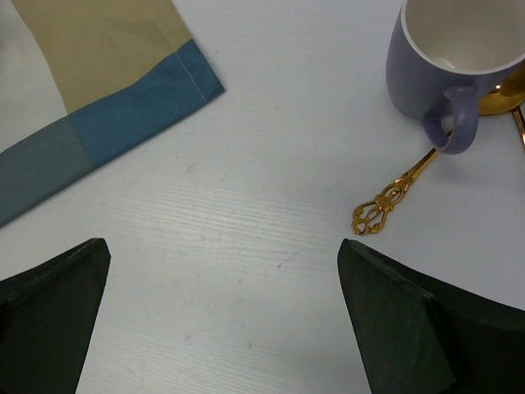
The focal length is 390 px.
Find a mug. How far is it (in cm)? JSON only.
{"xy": [465, 27], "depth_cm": 27.0}
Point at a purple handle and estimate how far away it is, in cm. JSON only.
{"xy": [463, 97], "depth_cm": 23.4}
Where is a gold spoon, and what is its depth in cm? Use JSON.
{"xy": [504, 99], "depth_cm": 29.4}
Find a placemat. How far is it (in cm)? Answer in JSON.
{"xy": [90, 66], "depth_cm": 39.8}
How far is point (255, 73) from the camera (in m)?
0.36
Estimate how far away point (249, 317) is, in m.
0.32
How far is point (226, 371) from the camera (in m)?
0.31
